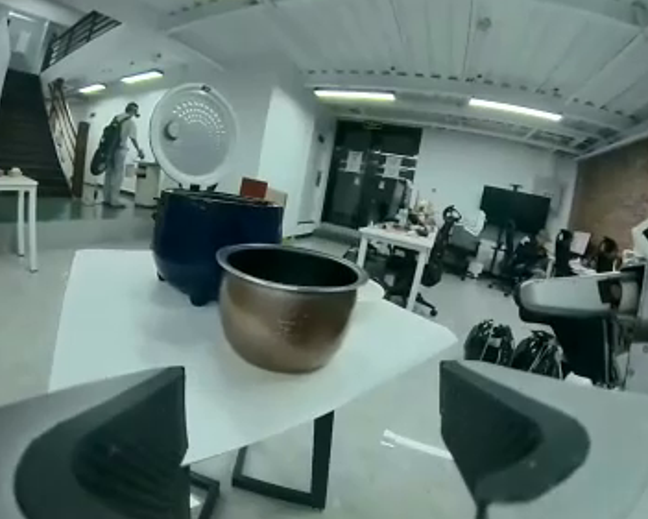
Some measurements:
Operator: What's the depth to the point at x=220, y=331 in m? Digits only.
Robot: 0.45
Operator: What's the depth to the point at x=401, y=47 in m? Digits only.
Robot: 2.66
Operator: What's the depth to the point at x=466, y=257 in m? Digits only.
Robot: 4.47
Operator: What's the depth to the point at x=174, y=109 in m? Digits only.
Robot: 0.56
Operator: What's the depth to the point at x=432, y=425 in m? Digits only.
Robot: 1.27
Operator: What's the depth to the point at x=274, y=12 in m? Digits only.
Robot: 2.13
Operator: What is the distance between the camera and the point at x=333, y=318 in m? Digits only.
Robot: 0.37
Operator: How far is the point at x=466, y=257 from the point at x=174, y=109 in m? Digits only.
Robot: 4.80
